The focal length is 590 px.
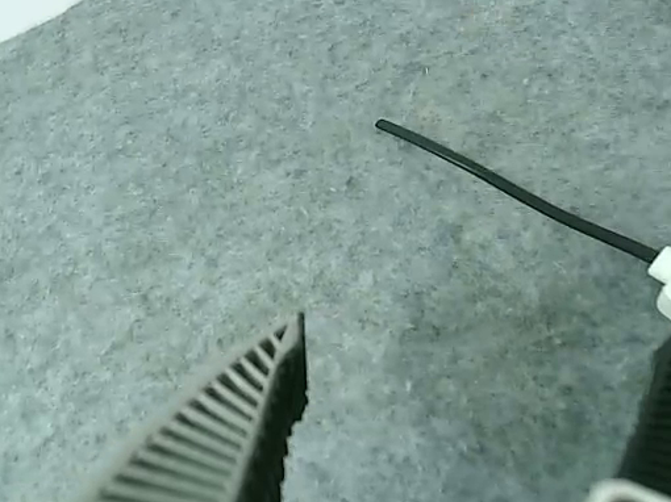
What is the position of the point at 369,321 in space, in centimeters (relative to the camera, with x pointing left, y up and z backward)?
(-1.3, -2.7, -22.9)

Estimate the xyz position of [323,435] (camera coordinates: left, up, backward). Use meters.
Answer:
(0.004, -0.066, -0.215)

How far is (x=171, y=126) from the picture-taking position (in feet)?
1.03

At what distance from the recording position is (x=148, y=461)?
86mm

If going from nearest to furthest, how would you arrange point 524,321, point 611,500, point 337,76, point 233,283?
point 611,500 < point 524,321 < point 233,283 < point 337,76

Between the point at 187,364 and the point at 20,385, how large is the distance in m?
0.08

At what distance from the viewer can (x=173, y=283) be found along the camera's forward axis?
0.875ft

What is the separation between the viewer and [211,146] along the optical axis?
299mm

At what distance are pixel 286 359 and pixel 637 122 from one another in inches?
7.64

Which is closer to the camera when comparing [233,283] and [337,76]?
[233,283]

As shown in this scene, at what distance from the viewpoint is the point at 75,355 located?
26.5 centimetres

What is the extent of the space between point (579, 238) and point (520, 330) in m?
0.04

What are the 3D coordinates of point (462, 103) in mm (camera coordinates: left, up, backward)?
(-57, 67, -264)

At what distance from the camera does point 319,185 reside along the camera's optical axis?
26.7 centimetres

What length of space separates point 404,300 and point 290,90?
0.438 feet

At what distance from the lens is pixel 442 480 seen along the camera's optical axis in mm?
197

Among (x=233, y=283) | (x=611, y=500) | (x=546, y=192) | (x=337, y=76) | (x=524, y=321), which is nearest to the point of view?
(x=611, y=500)

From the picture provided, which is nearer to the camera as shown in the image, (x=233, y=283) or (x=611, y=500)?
(x=611, y=500)

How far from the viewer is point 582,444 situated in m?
0.19

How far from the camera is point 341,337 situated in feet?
0.75

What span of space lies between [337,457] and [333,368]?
0.104ft

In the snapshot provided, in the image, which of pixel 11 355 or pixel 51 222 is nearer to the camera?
pixel 11 355

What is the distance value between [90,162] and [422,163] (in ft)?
0.59
